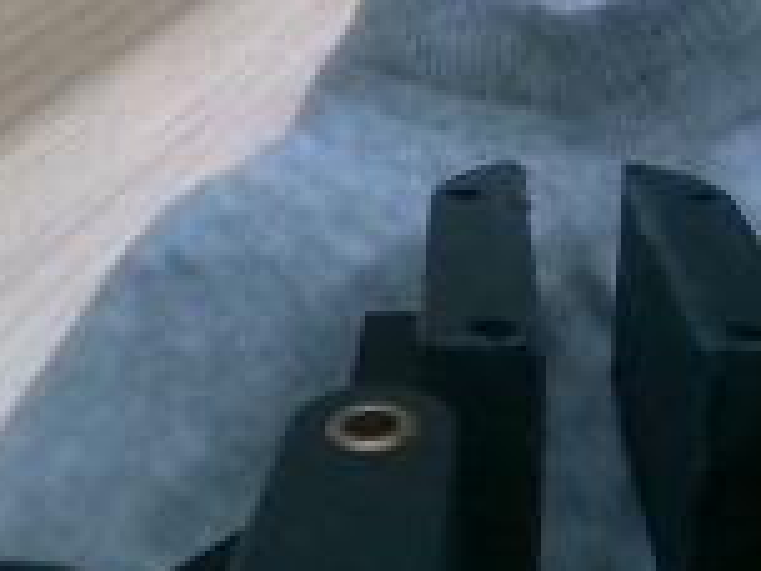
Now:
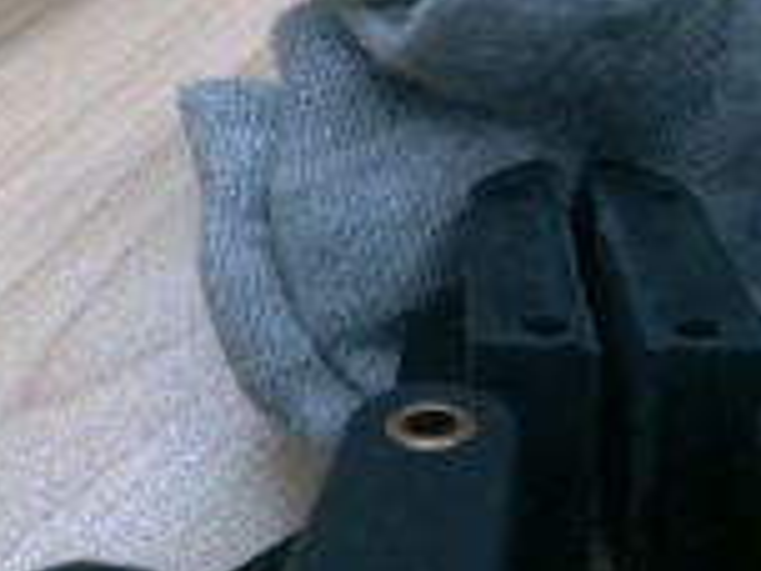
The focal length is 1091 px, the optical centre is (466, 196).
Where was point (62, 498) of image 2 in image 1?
out of view
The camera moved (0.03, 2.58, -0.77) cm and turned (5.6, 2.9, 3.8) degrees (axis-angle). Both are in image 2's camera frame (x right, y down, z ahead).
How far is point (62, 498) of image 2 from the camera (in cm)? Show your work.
Match in image 1: out of view, so can't triangulate
Depth by eye ≈ 11.0 cm
